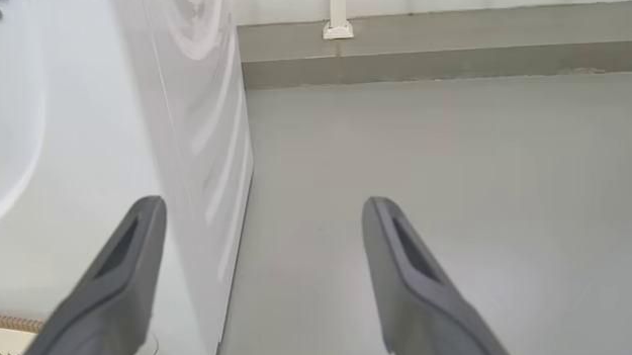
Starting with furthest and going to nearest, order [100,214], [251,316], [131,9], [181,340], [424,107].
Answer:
[424,107] > [251,316] > [181,340] > [100,214] > [131,9]

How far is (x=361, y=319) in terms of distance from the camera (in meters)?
0.673

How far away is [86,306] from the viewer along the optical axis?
0.075m

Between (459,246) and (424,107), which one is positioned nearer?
(459,246)

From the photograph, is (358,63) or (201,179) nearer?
(201,179)

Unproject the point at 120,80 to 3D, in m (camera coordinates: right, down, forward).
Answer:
(-0.146, -0.073, 0.353)

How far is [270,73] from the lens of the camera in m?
1.239

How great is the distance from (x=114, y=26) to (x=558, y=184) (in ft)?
2.598

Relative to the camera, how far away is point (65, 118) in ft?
1.214

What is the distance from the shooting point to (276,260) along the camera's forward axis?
0.763 meters

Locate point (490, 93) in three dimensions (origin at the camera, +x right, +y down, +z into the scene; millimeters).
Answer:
(386, -189, 1172)

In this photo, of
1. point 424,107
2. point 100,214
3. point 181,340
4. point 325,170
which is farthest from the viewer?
point 424,107

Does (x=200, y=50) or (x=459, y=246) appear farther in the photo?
(x=459, y=246)

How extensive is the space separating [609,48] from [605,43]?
14 millimetres

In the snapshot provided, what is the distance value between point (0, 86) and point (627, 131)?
1.058 metres

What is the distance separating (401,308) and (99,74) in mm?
330

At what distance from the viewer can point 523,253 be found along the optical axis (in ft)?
2.508

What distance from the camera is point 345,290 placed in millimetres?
712

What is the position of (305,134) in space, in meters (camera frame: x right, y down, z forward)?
(-0.026, -0.094, 1.072)

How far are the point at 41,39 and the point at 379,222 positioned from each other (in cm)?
33.3

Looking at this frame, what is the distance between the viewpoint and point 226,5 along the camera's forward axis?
2.331 ft

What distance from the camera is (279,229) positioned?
32.37 inches

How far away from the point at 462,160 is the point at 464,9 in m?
0.647
